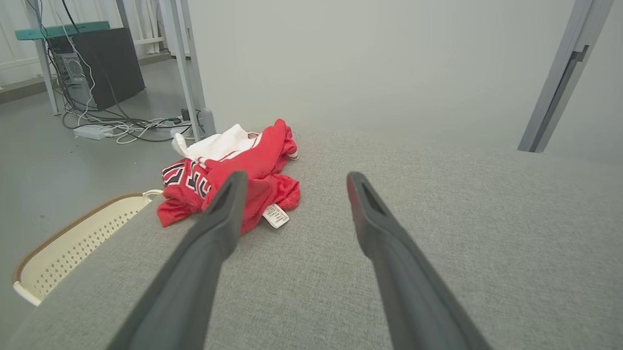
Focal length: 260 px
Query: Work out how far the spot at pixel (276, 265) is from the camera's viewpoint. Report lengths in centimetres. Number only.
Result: 22.5
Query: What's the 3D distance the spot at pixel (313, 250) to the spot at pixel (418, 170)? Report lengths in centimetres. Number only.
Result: 18.9
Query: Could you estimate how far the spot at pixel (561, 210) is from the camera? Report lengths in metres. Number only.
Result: 0.274
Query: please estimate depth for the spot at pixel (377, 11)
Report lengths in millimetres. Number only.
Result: 610
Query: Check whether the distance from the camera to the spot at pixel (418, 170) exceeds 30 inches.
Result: No
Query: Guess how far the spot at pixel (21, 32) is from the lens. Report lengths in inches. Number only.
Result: 47.6
